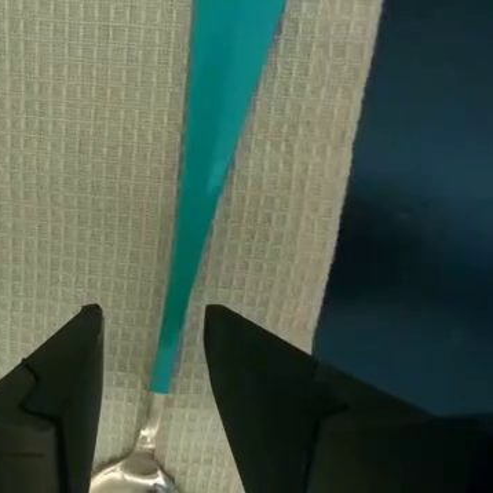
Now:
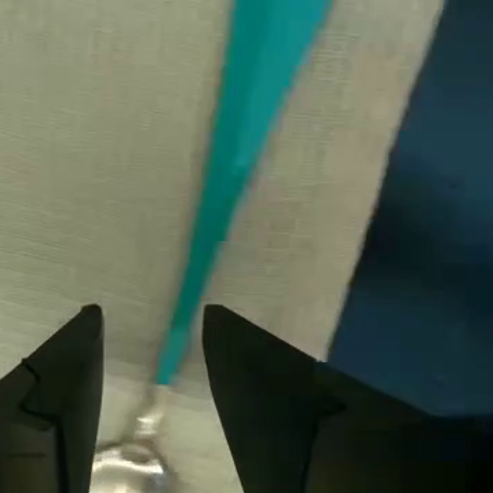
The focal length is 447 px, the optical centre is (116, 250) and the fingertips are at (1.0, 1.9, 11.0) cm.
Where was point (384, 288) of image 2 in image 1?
[364, 301]
